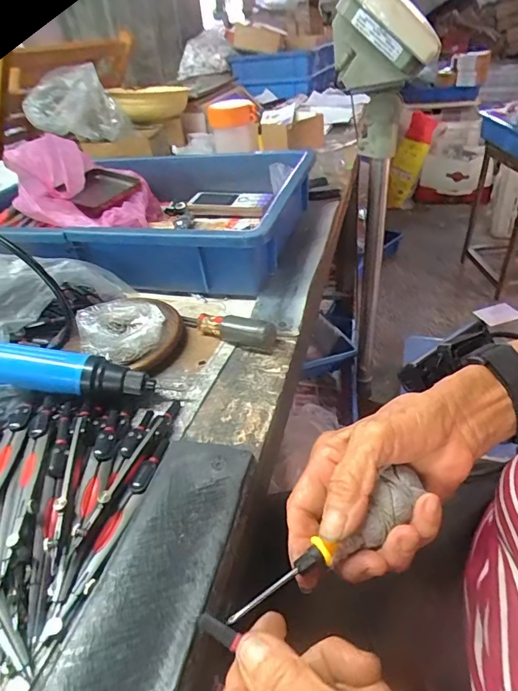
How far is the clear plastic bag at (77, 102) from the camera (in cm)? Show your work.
Edges: (24, 115), (126, 115)
Actual span ≈ 19.4 cm
Apparent span = 126 - 24 = 102 px
Focal length ≈ 440 px
Depth = focal length · actual span / apparent span = 440 · 19.4 / 102 = 83.7 cm
